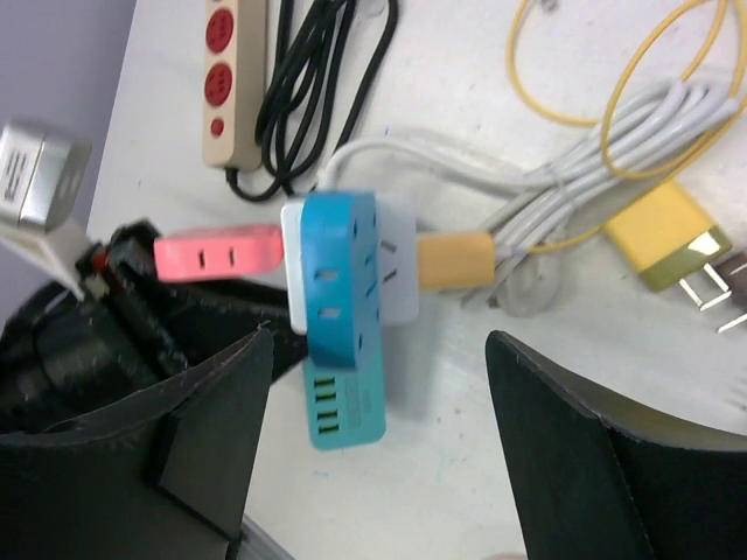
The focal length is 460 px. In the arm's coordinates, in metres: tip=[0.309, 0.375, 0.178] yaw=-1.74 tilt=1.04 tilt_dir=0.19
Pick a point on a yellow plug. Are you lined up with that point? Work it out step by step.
Yellow plug: at (665, 233)
Spot straight below the gripper: (513, 329)
Gap right in the picture ~ 0.085 m
Gap up in the picture ~ 0.049 m
Picture right, in the arm's axes = (cos(yaw), sin(yaw)) = (cos(-1.74), sin(-1.74)) = (-0.168, -0.986)
Picture up, in the arm's axes = (-sin(yaw), cos(yaw)) = (0.986, -0.168)
Move = gap right * picture right + gap up * picture up = 0.085 * (-0.168, -0.986) + 0.049 * (0.986, -0.168) = (0.034, -0.092) m
Goal = tip + move = (0.309, 0.375) + (0.034, -0.092) = (0.343, 0.283) m
Distance to move = sqrt(0.034**2 + (-0.092)**2) = 0.098 m
Lined up (within 0.02 m)? 0.098 >= 0.02, so no
